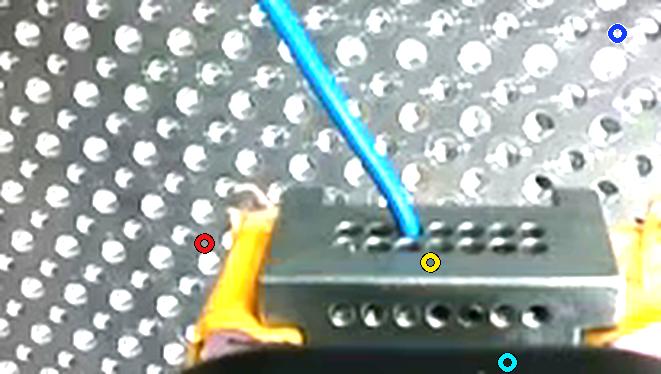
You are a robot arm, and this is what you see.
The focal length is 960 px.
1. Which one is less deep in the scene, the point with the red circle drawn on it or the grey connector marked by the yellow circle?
the grey connector marked by the yellow circle
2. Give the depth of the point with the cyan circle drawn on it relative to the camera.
about 3.2 inches
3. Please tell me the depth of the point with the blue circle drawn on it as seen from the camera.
about 10.6 inches
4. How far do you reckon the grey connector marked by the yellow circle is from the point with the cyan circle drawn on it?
about 1.4 inches
